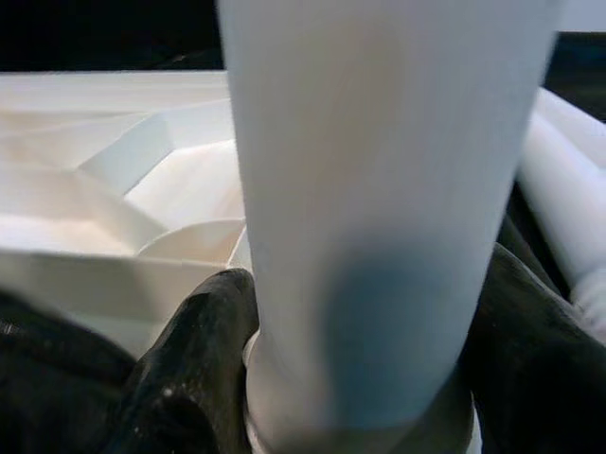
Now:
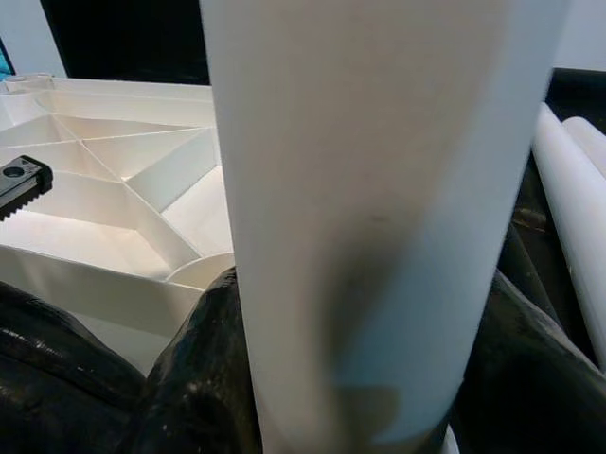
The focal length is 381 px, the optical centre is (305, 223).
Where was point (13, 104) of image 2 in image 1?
out of view
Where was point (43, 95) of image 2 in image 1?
out of view
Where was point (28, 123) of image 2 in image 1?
out of view
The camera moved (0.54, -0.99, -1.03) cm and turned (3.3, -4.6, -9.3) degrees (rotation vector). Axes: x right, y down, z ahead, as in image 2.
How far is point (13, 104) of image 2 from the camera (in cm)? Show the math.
Match in image 1: out of view, so can't triangulate
Depth by eye ≈ 31.5 cm
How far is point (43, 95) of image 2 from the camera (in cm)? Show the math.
Match in image 1: out of view, so can't triangulate
Depth by eye ≈ 34.3 cm
